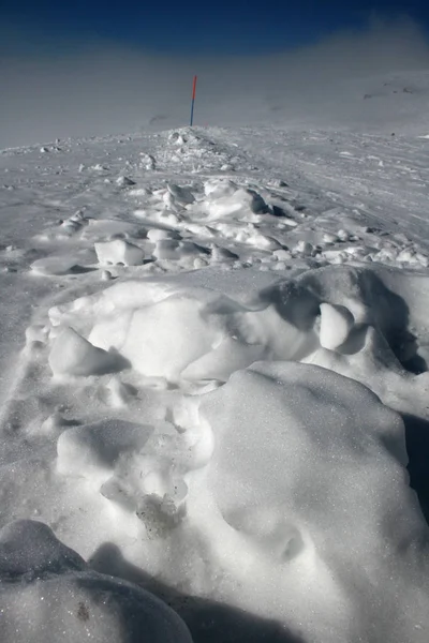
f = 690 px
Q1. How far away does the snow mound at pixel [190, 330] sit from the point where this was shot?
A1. 214 cm.

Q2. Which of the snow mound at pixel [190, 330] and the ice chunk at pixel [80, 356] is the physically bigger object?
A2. The snow mound.

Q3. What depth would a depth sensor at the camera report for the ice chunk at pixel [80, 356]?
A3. 214 cm.

